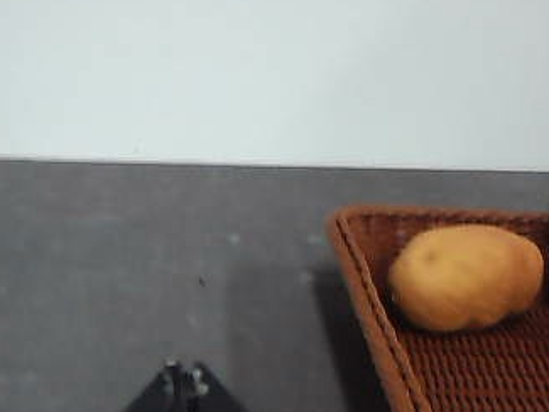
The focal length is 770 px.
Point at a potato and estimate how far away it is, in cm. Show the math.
Location: (463, 276)
Edges: (391, 285), (542, 268)
Size in the image = √((542 - 391)² + (285 - 268)²) = 152 px
Physical size ≈ 8.8 cm
Distance from the camera = focal length × physical size / size in the image = 770 × 8.8 / 152 = 44.6 cm
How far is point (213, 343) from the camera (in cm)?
45.4
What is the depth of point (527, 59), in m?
0.740
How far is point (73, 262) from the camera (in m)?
0.549
